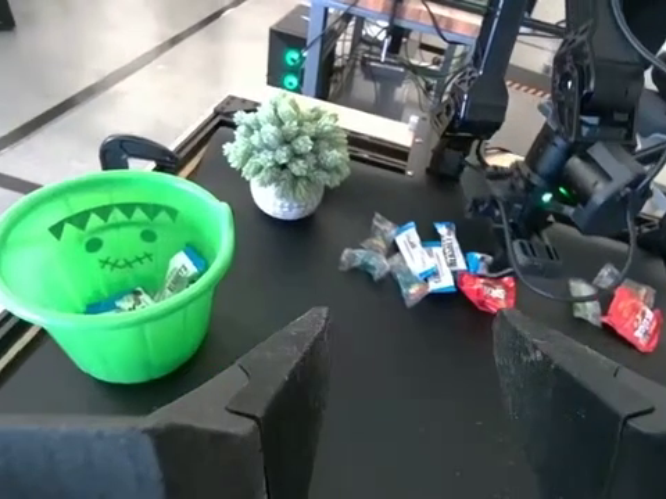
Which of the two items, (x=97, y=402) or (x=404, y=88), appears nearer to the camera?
(x=97, y=402)

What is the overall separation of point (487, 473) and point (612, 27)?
1.374 ft

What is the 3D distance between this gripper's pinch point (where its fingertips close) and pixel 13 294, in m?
0.308

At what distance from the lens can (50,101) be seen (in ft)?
7.722

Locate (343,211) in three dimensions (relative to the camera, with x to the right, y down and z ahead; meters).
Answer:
(0.016, -0.052, 0.624)

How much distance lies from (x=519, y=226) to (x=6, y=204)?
1949 millimetres

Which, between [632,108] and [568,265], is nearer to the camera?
[632,108]

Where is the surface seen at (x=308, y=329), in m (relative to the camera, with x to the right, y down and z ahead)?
(-0.005, 0.016, 0.090)

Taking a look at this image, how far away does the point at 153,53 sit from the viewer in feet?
9.486

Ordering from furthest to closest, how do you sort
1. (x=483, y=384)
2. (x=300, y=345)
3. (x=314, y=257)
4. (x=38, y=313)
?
(x=314, y=257)
(x=483, y=384)
(x=38, y=313)
(x=300, y=345)

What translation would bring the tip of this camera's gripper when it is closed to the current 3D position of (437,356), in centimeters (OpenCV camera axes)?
(9.1, 9.4, 36.1)

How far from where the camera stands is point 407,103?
2648mm

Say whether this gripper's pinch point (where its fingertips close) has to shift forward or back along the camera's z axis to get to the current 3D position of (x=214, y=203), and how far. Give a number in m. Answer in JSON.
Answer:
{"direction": "forward", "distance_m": 0.287}

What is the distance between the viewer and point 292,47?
209.6cm

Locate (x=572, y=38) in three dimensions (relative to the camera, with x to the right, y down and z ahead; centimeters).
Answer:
(22.4, -19.9, 40.0)

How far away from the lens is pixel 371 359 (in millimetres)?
458

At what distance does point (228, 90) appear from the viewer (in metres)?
2.697

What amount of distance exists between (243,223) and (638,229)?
604mm

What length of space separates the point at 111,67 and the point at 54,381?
2.748 m

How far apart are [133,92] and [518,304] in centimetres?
253.7

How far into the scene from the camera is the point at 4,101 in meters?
2.296

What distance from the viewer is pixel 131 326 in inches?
12.51

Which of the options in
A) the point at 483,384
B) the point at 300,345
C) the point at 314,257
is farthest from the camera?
the point at 314,257

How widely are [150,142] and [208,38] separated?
2.938 m

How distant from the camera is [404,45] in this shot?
2.642m

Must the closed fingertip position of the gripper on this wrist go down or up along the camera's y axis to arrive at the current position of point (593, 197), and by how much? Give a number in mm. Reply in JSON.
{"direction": "up", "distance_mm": 67}

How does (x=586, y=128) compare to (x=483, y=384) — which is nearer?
(x=586, y=128)
